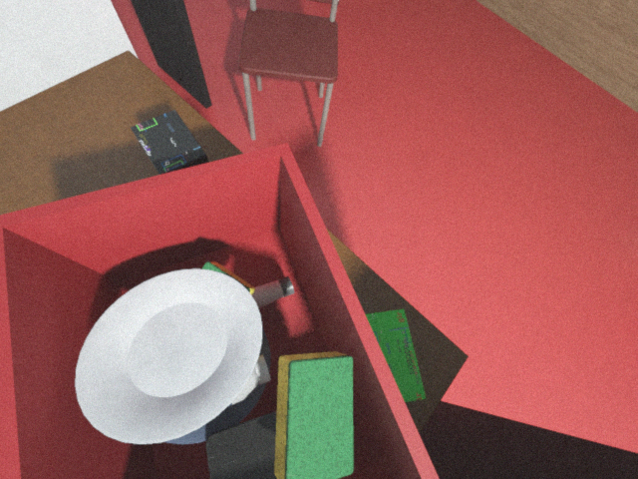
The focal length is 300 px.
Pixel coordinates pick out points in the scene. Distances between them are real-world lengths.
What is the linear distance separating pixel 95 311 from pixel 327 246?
1.033 feet

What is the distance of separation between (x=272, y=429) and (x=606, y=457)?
0.46m

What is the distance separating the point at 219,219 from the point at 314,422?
0.28m

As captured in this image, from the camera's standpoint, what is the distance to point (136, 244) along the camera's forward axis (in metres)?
0.40

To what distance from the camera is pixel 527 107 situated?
2.07m

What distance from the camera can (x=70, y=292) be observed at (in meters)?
0.34

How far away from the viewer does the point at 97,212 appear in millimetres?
308

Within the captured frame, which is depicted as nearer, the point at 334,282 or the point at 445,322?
the point at 334,282

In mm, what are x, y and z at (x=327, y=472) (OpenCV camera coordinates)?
(8, 207, 264)

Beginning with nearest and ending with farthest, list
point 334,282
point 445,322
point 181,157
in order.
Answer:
1. point 334,282
2. point 181,157
3. point 445,322

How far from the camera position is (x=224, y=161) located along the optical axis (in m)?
0.33

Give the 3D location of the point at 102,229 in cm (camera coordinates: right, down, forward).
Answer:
(-24.6, -1.2, 33.7)

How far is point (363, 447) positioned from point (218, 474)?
0.22 metres

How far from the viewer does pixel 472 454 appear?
598 millimetres

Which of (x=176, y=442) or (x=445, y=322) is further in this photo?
(x=445, y=322)

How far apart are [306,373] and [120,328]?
0.690 ft

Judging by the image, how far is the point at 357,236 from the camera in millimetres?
1550

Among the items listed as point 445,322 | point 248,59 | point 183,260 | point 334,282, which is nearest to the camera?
point 334,282

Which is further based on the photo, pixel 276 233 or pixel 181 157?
pixel 276 233

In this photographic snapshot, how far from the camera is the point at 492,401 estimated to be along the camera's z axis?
1.33 meters

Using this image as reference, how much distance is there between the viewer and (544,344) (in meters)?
1.45

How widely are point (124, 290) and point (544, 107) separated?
8.858 ft

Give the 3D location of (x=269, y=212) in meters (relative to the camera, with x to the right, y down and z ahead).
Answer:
(-0.077, -0.043, 0.462)
